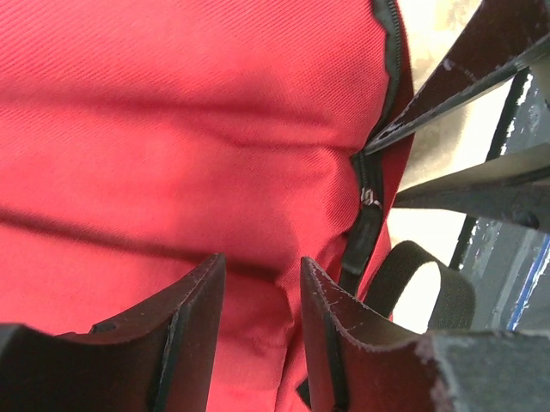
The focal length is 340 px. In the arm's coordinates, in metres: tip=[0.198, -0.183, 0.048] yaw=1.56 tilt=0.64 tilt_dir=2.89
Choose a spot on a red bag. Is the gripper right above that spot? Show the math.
Red bag: at (176, 132)
Spot straight below the gripper: (258, 253)
Offset right in the picture ~ -0.035 m
Offset up in the picture ~ 0.057 m
Picture right, in the arm's axes = (cos(yaw), sin(yaw)) = (cos(1.56), sin(1.56)) = (0.011, 1.000)
Picture up, in the arm's axes = (-sin(yaw), cos(yaw)) = (-1.000, 0.011)
Move = offset right * picture right + offset up * picture up = -0.035 * (0.011, 1.000) + 0.057 * (-1.000, 0.011) = (-0.057, -0.034) m
Target = tip + move = (0.198, -0.183) + (-0.057, -0.034) = (0.141, -0.217) m
Length of the move = sqrt((-0.057)**2 + (-0.034)**2) = 0.066 m
Lined up (within 0.02 m)? 0.066 >= 0.02, so no
